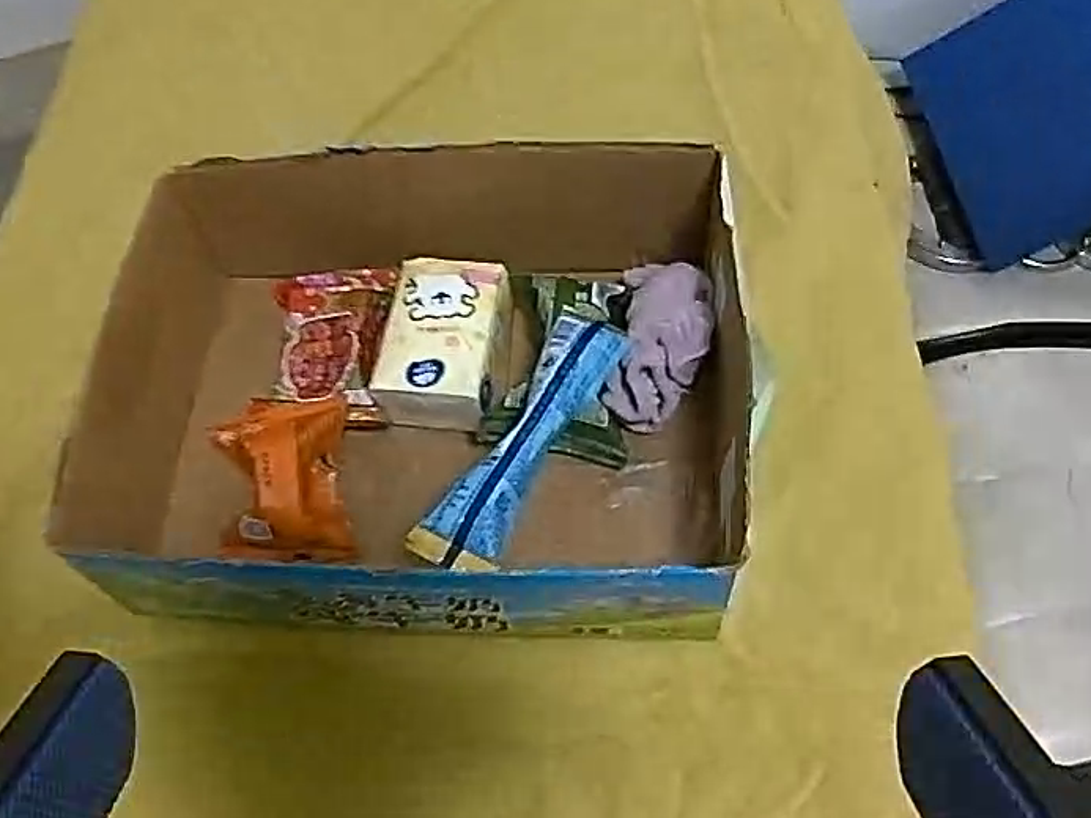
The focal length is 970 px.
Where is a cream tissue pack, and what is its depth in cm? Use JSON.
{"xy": [443, 348], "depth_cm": 55.2}
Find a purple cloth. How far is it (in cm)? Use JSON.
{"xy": [660, 338], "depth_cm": 52.8}
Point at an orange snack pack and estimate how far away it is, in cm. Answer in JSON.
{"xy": [288, 480], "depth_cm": 50.7}
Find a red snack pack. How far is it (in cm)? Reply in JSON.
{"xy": [323, 338], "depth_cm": 58.2}
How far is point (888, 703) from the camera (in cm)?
45.7
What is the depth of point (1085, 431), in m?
0.847
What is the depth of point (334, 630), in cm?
50.7
